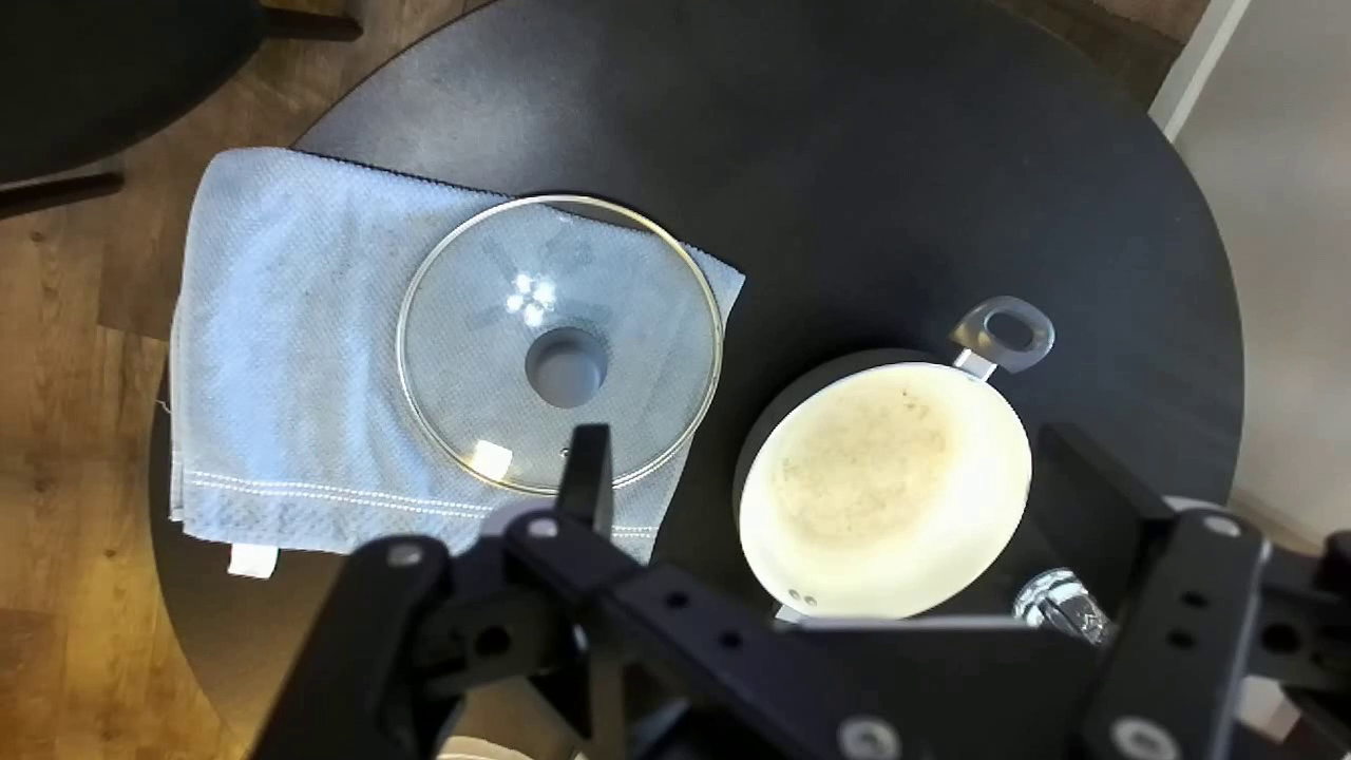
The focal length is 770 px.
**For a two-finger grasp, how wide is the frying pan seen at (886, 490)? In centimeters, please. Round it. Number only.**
27

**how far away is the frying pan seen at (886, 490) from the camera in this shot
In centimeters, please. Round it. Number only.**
75

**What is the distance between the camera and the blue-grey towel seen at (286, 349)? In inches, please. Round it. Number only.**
24

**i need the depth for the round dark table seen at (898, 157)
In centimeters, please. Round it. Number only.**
63

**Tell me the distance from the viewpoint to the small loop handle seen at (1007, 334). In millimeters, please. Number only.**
673

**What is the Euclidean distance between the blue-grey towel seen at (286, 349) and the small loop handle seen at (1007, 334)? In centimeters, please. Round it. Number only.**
60

